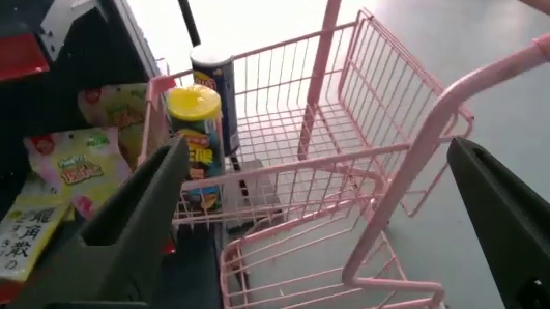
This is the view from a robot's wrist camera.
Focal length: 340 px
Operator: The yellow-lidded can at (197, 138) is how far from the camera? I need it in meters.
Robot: 0.46 meters
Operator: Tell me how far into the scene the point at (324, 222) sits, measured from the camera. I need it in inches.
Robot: 47 inches
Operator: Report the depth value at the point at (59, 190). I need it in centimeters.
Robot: 65 centimeters
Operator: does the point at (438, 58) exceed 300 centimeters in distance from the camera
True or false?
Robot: false
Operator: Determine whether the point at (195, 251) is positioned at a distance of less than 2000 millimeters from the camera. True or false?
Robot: true
